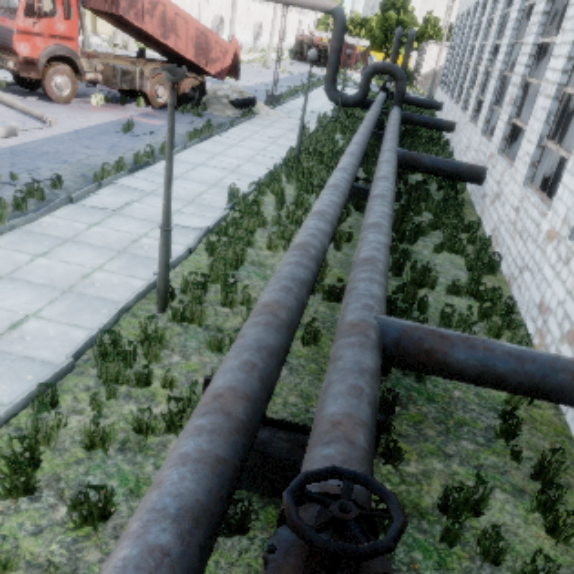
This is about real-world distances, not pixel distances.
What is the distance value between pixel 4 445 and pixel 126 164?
36.7ft

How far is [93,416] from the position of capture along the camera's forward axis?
19.4 ft

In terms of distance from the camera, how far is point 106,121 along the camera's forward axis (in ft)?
72.7

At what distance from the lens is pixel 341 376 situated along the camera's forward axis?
5531 mm

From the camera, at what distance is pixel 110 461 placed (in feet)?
18.8

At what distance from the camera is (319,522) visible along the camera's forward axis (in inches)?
110

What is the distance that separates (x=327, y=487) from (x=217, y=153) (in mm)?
17536

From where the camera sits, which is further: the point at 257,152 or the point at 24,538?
the point at 257,152

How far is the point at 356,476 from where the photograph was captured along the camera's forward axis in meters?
3.13

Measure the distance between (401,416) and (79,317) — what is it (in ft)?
15.5

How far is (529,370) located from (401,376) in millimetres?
2091

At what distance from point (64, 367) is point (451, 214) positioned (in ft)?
43.0

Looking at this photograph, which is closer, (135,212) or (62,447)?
(62,447)

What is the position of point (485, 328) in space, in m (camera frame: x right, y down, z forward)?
(3.50, 0.78, 10.12)

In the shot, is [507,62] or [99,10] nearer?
[507,62]

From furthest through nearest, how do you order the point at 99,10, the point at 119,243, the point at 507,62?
the point at 99,10
the point at 507,62
the point at 119,243

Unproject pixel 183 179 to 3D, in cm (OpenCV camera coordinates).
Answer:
(-276, -274, 1651)

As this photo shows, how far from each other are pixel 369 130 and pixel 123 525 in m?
19.6

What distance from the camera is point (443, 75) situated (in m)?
51.0

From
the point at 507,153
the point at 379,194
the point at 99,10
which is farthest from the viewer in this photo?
the point at 99,10

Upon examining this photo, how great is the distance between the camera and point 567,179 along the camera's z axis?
35.4 ft

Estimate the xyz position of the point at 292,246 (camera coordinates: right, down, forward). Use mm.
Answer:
(101, -533, 8940)

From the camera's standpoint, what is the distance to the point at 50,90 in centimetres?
2306
